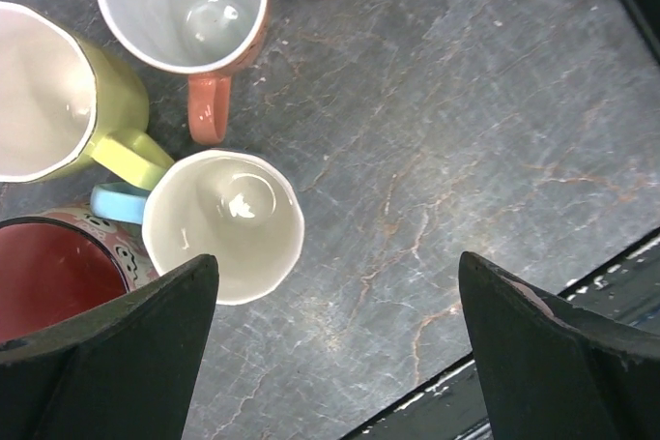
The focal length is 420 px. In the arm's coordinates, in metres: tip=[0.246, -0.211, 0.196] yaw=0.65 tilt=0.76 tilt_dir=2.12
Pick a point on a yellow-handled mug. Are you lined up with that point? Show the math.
Yellow-handled mug: pixel (38, 105)
Where the gripper would land, going straight down: (316, 204)
Offset right in the picture ≈ -0.177 m
Offset up in the picture ≈ 0.072 m
Picture right, in the arm's axes = (cos(yaw), sin(yaw)) = (cos(0.65), sin(0.65)) = (0.796, 0.605)
Picture up, in the arm's axes = (-sin(yaw), cos(yaw)) = (-0.605, 0.796)
Move = offset right × picture right + offset up × picture up = -0.177 × (0.796, 0.605) + 0.072 × (-0.605, 0.796) = (-0.184, -0.050) m
New position = tip + move = (0.246, -0.211) + (-0.184, -0.050) = (0.062, -0.261) m
Distance to move = √((-0.184)² + (-0.050)²) = 0.191 m
Lined up (within 0.02 m)? 0.191 ≥ 0.02, so no
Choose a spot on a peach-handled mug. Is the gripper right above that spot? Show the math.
Peach-handled mug: pixel (186, 19)
Where the gripper would land, going straight down: (316, 204)
Offset right in the picture ≈ -0.090 m
Offset up in the picture ≈ 0.134 m
Picture right, in the arm's axes = (cos(yaw), sin(yaw)) = (cos(0.65), sin(0.65)) = (0.796, 0.605)
Picture up, in the arm's axes = (-sin(yaw), cos(yaw)) = (-0.605, 0.796)
Move = offset right × picture right + offset up × picture up = -0.090 × (0.796, 0.605) + 0.134 × (-0.605, 0.796) = (-0.153, 0.052) m
New position = tip + move = (0.246, -0.211) + (-0.153, 0.052) = (0.093, -0.159) m
Distance to move = √((-0.153)² + 0.052²) = 0.162 m
Lined up (within 0.02 m)? 0.162 ≥ 0.02, so no
